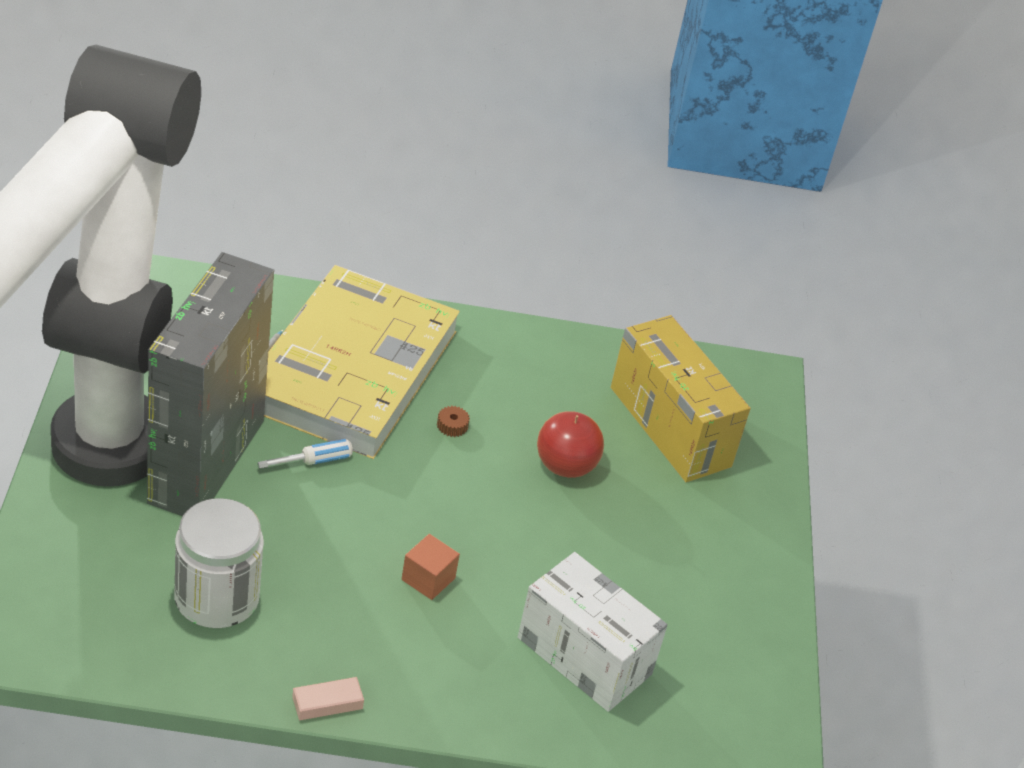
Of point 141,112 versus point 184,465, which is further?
point 184,465

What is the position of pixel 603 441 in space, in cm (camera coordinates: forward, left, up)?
(205.8, -10.0, -6.3)

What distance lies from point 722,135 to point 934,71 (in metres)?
0.697

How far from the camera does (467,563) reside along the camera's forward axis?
196.6 centimetres

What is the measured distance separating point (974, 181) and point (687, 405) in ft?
6.173

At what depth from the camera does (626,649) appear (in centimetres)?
180.8

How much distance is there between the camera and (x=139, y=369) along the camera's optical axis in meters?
1.861

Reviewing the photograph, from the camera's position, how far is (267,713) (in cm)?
179.6

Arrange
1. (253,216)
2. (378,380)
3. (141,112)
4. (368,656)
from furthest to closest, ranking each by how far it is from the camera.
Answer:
(253,216) > (378,380) > (368,656) > (141,112)

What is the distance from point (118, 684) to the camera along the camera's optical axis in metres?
1.796

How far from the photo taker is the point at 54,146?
1.733 metres

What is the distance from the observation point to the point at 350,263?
3290 mm

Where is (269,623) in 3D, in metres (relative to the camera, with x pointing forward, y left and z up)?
(1.873, 0.241, -0.238)

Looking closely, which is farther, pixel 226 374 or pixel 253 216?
pixel 253 216

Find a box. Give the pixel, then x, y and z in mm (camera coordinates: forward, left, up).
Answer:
(208, 383), at (1831, 295, 0)

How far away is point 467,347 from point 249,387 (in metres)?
0.325

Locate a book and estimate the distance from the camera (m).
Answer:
[355, 359], 2.115 m

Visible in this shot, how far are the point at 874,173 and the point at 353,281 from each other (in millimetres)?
1769

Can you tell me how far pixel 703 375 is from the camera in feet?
6.837
